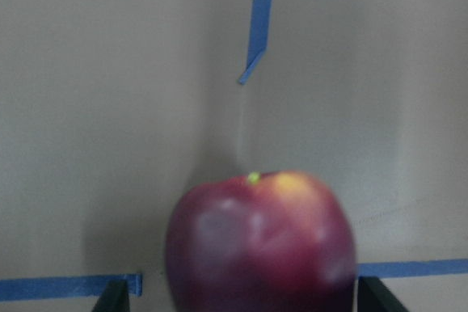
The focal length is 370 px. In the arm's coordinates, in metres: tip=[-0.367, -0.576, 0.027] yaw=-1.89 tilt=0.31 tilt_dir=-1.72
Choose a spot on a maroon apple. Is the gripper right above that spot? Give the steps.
Maroon apple: at (262, 259)
Where the gripper would land: (240, 286)
Offset right in the image ≈ 0.006 m
Offset up in the image ≈ 0.014 m
Image right, in the arm's axes = (cos(yaw), sin(yaw)) = (cos(-1.89), sin(-1.89)) = (-0.314, -0.949)
Image up, in the arm's axes = (-sin(yaw), cos(yaw)) = (0.949, -0.314)
Move = offset right · image right + offset up · image up = 0.006 · (-0.314, -0.949) + 0.014 · (0.949, -0.314) = (0.011, -0.010) m
Goal = tip + move = (-0.367, -0.576) + (0.011, -0.010) = (-0.356, -0.586) m
Length of the move = √(0.011² + (-0.010)²) = 0.015 m
Lined up (within 0.02 m)? 0.015 < 0.02, so yes
